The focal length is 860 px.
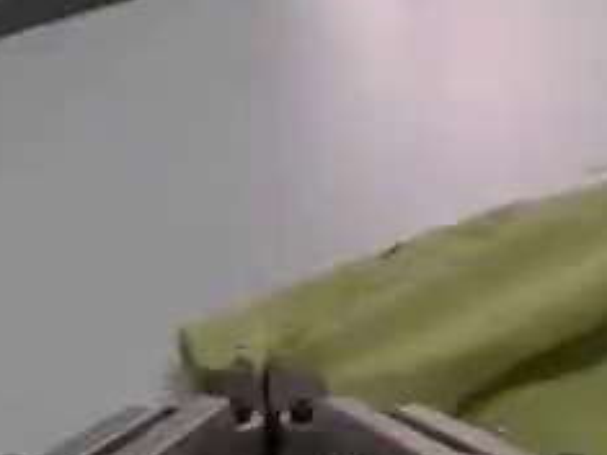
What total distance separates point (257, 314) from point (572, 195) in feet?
0.35

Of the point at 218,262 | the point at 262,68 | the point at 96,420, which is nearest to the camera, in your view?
the point at 96,420

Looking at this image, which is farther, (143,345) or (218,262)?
(218,262)

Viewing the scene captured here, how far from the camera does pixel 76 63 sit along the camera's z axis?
469mm

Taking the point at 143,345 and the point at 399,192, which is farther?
the point at 399,192

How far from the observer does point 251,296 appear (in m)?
0.28

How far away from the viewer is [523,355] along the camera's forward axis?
24.2 centimetres

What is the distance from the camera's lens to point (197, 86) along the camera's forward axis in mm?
421

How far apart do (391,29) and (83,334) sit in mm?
244

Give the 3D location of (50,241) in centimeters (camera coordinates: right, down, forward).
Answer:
(-9.9, 0.6, 32.6)

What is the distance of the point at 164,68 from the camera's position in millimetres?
447

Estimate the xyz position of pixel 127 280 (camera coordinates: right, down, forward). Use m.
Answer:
(-0.063, 0.019, 0.299)

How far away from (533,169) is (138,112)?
0.19m

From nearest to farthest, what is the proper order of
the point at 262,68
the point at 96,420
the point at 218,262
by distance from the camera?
the point at 96,420, the point at 218,262, the point at 262,68

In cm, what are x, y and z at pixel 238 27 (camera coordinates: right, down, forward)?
(-3.7, -11.4, 47.8)

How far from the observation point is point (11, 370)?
10.53 inches

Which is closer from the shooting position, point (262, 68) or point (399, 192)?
point (399, 192)

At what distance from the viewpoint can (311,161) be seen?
34.5cm

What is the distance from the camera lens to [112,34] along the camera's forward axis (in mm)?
499

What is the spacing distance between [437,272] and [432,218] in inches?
1.74

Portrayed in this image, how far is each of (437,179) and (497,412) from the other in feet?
0.36

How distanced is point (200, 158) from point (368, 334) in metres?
0.14

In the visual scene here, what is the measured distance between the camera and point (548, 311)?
0.25 m
